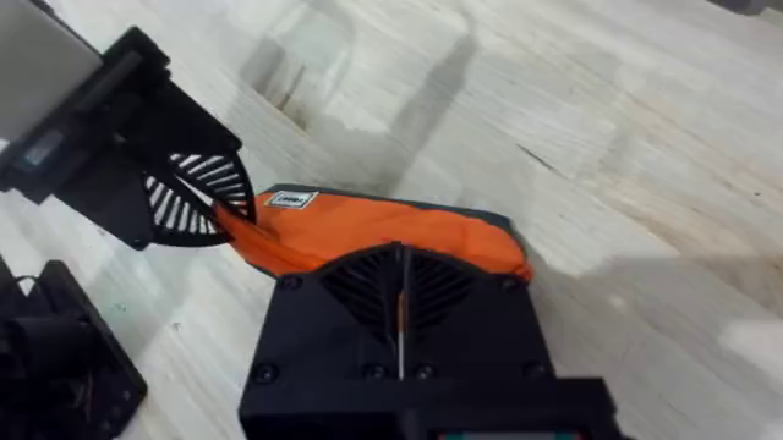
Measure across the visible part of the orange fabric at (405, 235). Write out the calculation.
Actual span ≈ 17.7 cm
Edge pixels: (228, 232), (511, 238)
Span in pixels = √((511 - 228)² + (238 - 232)²) = 283 px
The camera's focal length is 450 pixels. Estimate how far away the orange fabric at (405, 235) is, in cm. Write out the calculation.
Distance from the camera = focal length × actual span / span in pixels = 450 × 17.7 / 283 = 28.1 cm
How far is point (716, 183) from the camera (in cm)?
26.7
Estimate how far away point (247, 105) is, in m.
0.418
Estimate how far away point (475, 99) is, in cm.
33.2
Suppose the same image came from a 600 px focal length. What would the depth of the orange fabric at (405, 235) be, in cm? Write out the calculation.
Distance from the camera = focal length × actual span / span in pixels = 600 × 17.7 / 283 = 37.5 cm
